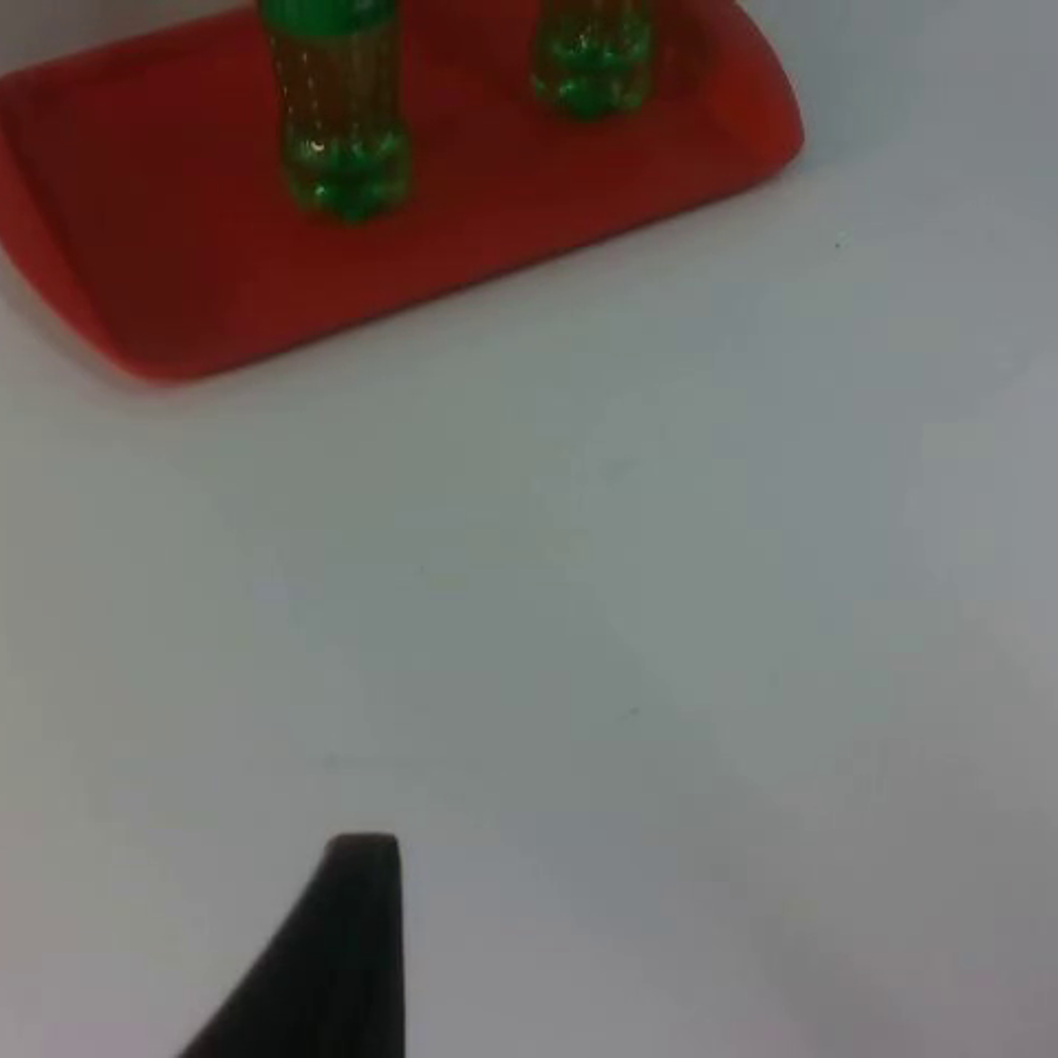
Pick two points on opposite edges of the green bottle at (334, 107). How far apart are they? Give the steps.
Physical size ≈ 5.1 cm
Edges: (283, 112), (397, 102)
Size in pixels = √((397 - 283)² + (112 - 102)²) = 114 px
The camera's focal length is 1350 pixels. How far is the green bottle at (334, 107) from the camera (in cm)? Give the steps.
Distance = focal length · physical size / size in pixels = 1350 · 5.1 / 114 = 60.4 cm
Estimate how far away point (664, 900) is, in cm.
42.0
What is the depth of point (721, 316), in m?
0.590
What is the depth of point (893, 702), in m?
0.463
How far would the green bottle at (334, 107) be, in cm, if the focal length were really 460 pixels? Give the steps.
Distance = focal length · physical size / size in pixels = 460 · 5.1 / 114 = 20.6 cm
